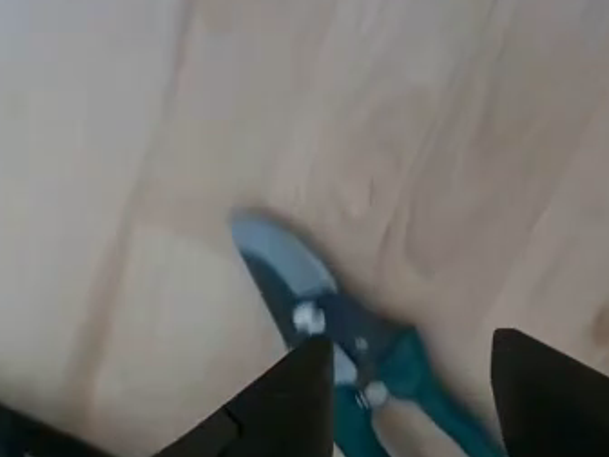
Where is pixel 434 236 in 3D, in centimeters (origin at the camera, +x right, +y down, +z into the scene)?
(4.6, 0.3, 20.5)

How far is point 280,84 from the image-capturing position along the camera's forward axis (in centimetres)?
20.4

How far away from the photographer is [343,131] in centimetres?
20.3

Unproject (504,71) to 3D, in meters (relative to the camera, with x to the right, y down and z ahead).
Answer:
(0.064, -0.050, 0.183)

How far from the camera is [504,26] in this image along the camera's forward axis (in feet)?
0.590

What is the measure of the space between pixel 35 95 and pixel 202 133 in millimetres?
67

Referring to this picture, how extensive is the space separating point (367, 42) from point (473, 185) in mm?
59

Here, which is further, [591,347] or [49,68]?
[49,68]

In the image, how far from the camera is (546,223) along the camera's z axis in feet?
0.635

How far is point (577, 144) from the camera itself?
7.24 inches

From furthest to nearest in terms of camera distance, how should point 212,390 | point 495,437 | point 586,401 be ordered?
point 212,390, point 495,437, point 586,401

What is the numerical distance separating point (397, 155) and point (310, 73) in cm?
4.0

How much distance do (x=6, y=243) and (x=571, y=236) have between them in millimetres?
222

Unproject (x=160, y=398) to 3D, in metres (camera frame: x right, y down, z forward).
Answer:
(-0.061, 0.073, 0.255)

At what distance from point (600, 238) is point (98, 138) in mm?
184

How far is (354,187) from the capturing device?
207 millimetres

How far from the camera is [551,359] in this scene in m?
0.087

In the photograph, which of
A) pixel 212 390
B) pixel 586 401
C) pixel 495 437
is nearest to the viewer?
pixel 586 401

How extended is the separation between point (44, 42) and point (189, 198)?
0.250 ft

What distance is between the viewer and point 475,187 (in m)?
0.196

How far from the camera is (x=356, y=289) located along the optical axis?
218 millimetres

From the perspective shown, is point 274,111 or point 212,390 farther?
point 212,390
